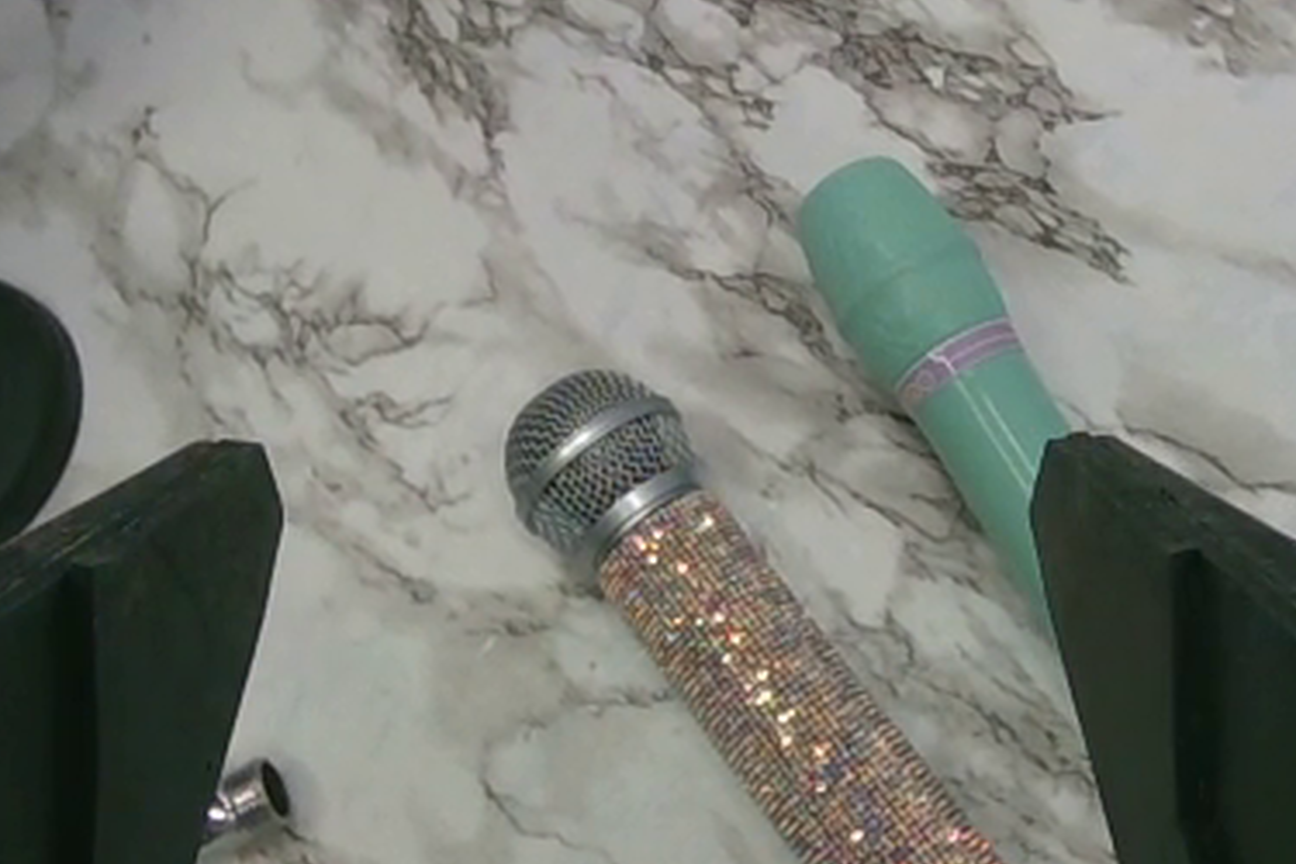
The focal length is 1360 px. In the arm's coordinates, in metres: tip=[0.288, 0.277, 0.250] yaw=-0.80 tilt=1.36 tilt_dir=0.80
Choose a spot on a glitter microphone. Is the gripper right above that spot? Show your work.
Glitter microphone: at (603, 468)
Going straight down, the gripper lands at: (804, 764)
Gap right in the image ≈ -0.048 m
Gap up in the image ≈ 0.072 m
Image right, in the arm's axes = (cos(yaw), sin(yaw)) = (cos(-0.80), sin(-0.80)) = (0.697, -0.717)
Image up, in the arm's axes = (-sin(yaw), cos(yaw)) = (0.717, 0.697)
Move = gap right × image right + gap up × image up = -0.048 × (0.697, -0.717) + 0.072 × (0.717, 0.697) = (0.018, 0.085) m
Target = tip + move = (0.288, 0.277) + (0.018, 0.085) = (0.306, 0.362) m
Length of the move = √(0.018² + 0.085²) = 0.087 m
Lined up (within 0.02 m)? 0.087 ≥ 0.02, so no
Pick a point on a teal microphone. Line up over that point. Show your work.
Teal microphone: at (900, 278)
Going straight down, the gripper lands at: (804, 764)
Gap right in the image ≈ 0.031 m
Gap up in the image ≈ 0.123 m
Image right, in the arm's axes = (cos(yaw), sin(yaw)) = (cos(-0.80), sin(-0.80)) = (0.697, -0.717)
Image up, in the arm's axes = (-sin(yaw), cos(yaw)) = (0.717, 0.697)
Move = gap right × image right + gap up × image up = 0.031 × (0.697, -0.717) + 0.123 × (0.717, 0.697) = (0.110, 0.064) m
Target = tip + move = (0.288, 0.277) + (0.110, 0.064) = (0.398, 0.341) m
Length of the move = √(0.110² + 0.064²) = 0.127 m
Already lined up (within 0.02 m)? 0.127 ≥ 0.02, so no
